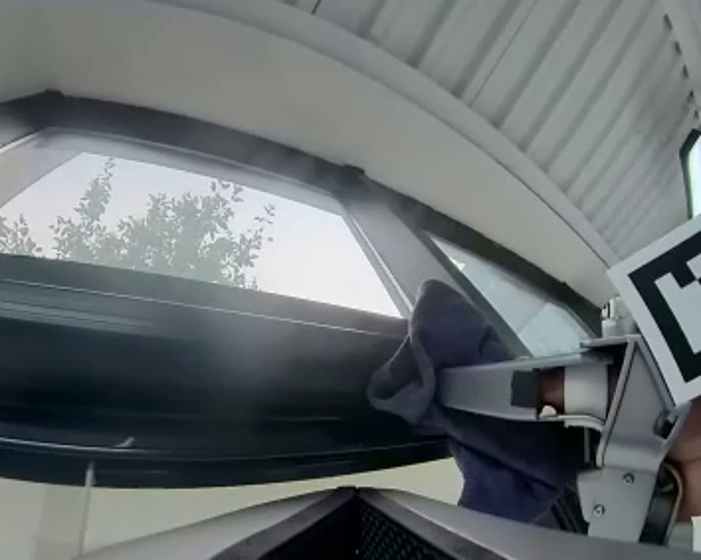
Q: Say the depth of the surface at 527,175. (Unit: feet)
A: 4.2 feet
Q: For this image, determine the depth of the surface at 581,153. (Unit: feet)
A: 4.8 feet
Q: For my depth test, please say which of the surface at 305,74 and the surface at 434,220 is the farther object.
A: The surface at 434,220
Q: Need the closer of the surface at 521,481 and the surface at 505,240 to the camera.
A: The surface at 521,481
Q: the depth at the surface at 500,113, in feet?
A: 4.2 feet
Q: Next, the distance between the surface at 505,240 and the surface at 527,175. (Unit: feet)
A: 1.1 feet
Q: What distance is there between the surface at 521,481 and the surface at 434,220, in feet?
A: 3.8 feet
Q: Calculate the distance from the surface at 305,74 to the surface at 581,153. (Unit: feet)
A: 5.2 feet
